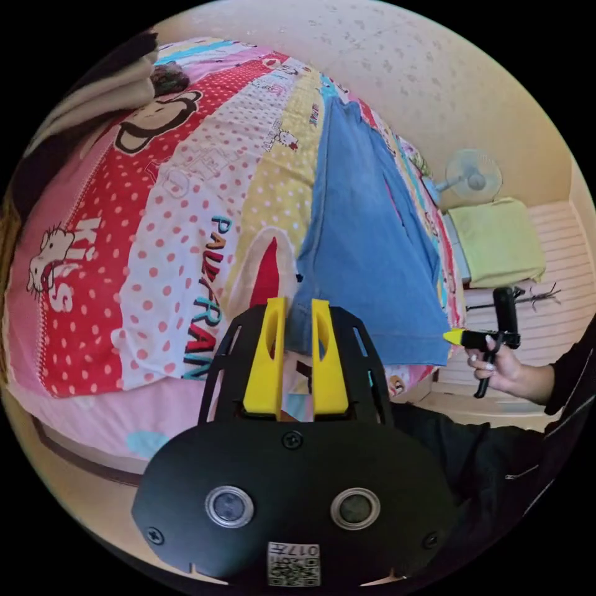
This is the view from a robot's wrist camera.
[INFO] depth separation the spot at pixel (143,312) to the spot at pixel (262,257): 3.4 inches.
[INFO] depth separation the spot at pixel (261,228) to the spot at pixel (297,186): 1.9 inches.
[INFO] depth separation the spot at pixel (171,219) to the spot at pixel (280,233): 3.2 inches.
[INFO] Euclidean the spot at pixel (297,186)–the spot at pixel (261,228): 5.0 inches.
